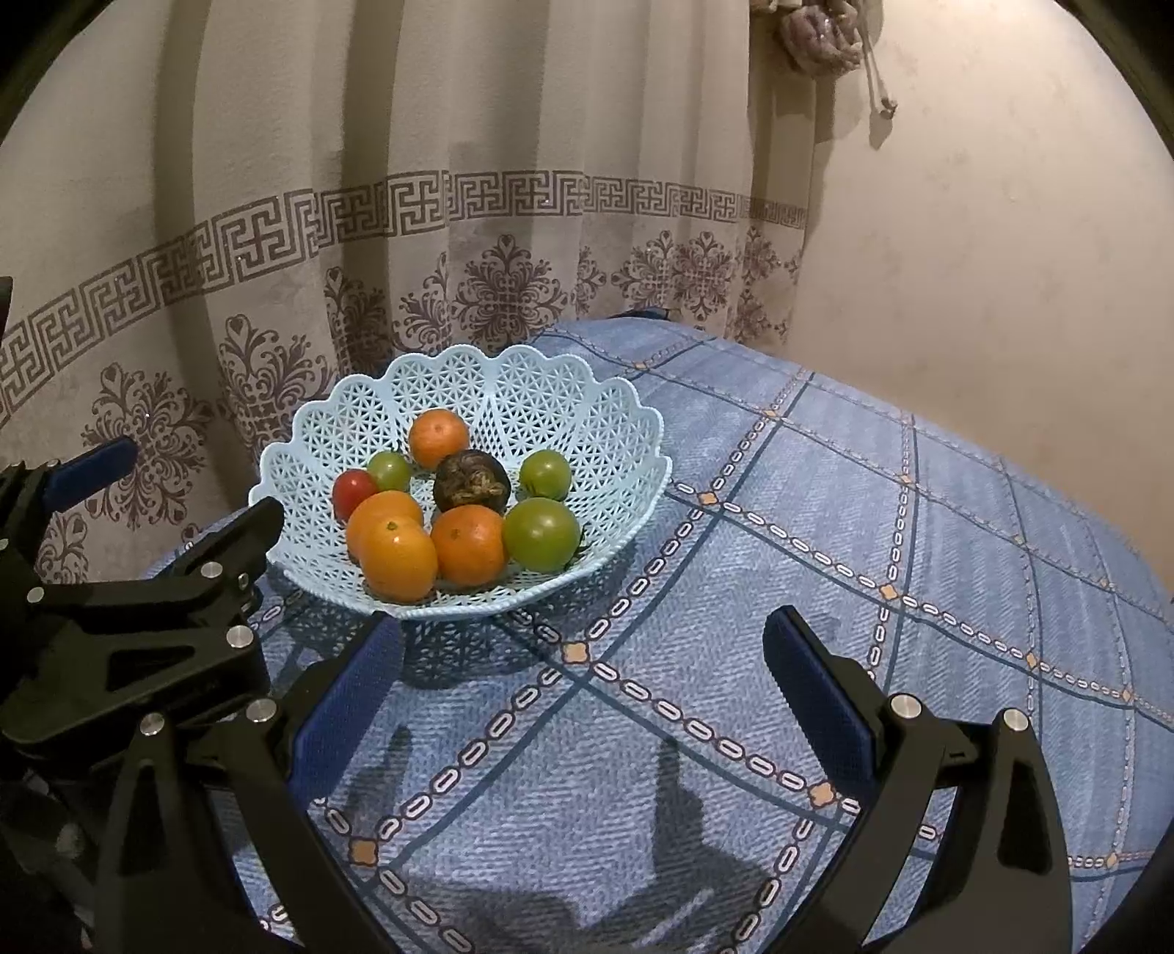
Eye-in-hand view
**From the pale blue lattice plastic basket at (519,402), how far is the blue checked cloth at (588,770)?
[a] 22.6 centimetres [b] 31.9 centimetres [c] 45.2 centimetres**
[a]

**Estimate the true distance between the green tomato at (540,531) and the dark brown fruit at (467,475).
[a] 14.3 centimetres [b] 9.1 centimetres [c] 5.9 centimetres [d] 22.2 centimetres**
[c]

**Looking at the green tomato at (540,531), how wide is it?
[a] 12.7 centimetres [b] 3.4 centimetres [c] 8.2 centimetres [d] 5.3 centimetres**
[b]

